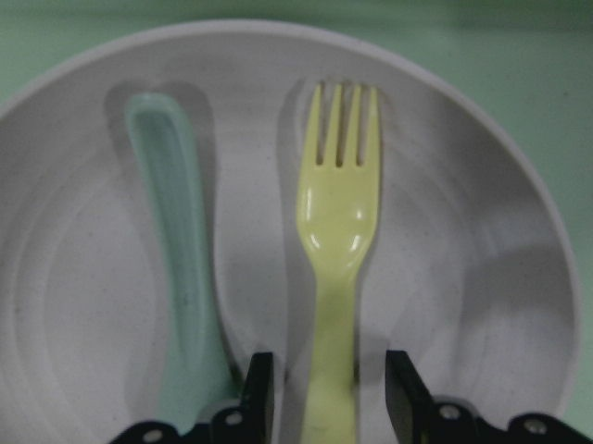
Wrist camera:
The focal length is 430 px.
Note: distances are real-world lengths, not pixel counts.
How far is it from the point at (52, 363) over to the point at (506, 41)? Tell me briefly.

About 6.9 inches, straight-line.

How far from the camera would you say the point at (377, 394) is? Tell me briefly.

Roughly 6.1 inches from the viewpoint.

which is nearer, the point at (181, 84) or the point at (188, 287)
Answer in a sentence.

I'd say the point at (181, 84).

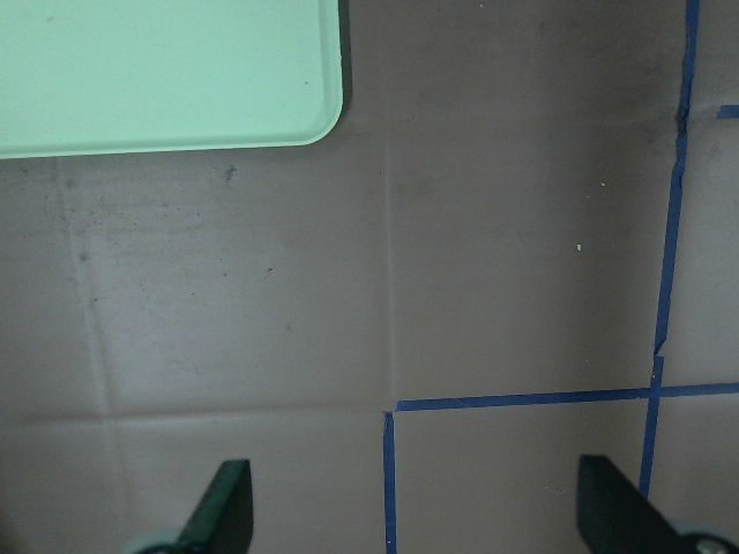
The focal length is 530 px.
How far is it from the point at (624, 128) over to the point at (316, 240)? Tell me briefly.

About 10.1 inches, straight-line.

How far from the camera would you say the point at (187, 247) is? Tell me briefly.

Roughly 16.9 inches from the viewpoint.

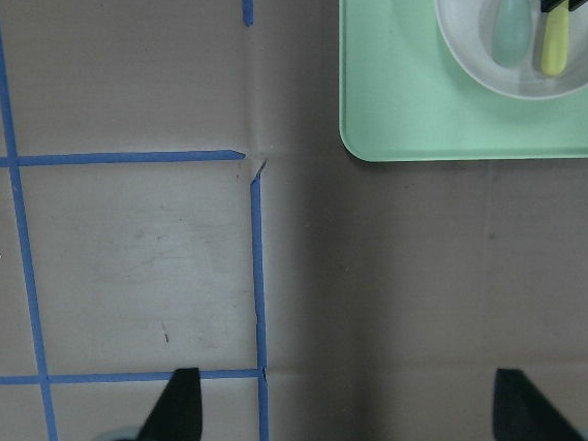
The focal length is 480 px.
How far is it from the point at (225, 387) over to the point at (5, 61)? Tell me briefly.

About 15.7 inches, straight-line.

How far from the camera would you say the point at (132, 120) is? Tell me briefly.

Roughly 18.6 inches from the viewpoint.

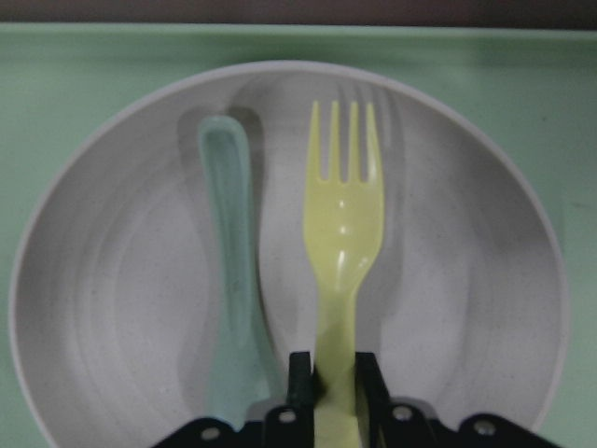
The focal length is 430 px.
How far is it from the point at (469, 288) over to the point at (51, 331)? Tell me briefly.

About 6.3 inches, straight-line.

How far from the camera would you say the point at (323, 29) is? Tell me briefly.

Roughly 5.9 inches from the viewpoint.

